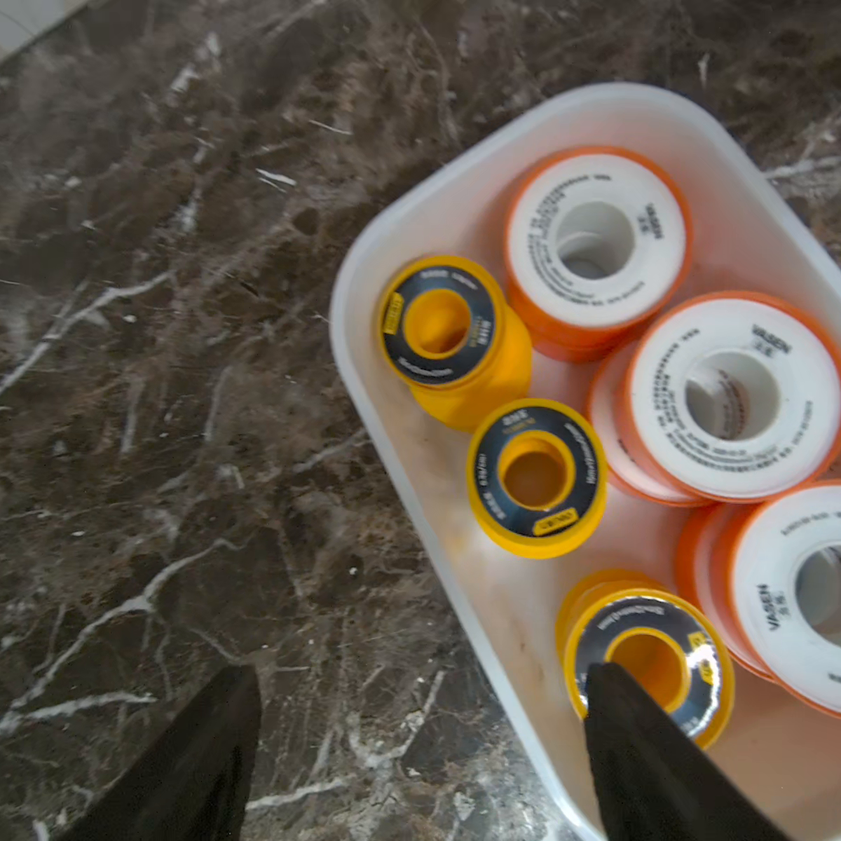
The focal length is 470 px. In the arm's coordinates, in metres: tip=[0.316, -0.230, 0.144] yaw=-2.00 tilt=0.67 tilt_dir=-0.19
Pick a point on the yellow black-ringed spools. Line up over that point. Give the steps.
Yellow black-ringed spools: at (535, 474)
Where the gripper would land: (457, 608)
Error right in the picture: about 0.031 m
Error up in the picture: about 0.046 m
Picture right, in the arm's axes = (cos(yaw), sin(yaw)) = (cos(-2.00), sin(-2.00)) = (-0.416, -0.909)
Picture up, in the arm's axes = (-sin(yaw), cos(yaw)) = (0.909, -0.416)
Move = error right * picture right + error up * picture up = 0.031 * (-0.416, -0.909) + 0.046 * (0.909, -0.416) = (0.029, -0.047) m
New position = tip + move = (0.316, -0.230) + (0.029, -0.047) = (0.345, -0.277) m
Length of the move = sqrt(0.029^2 + (-0.047)^2) = 0.055 m
Lined up to begin with (within 0.02 m)? 0.055 >= 0.02, so no
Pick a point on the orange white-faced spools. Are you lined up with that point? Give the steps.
Orange white-faced spools: at (733, 396)
Where the gripper would land: (457, 608)
Error right in the picture: about 0.106 m
Error up in the picture: about 0.073 m
Picture right, in the arm's axes = (cos(yaw), sin(yaw)) = (cos(-2.00), sin(-2.00)) = (-0.416, -0.909)
Picture up, in the arm's axes = (-sin(yaw), cos(yaw)) = (0.909, -0.416)
Move = error right * picture right + error up * picture up = 0.106 * (-0.416, -0.909) + 0.073 * (0.909, -0.416) = (0.022, -0.127) m
New position = tip + move = (0.316, -0.230) + (0.022, -0.127) = (0.338, -0.357) m
Length of the move = sqrt(0.022^2 + (-0.127)^2) = 0.129 m
Lined up (within 0.02 m)? 0.129 >= 0.02, so no
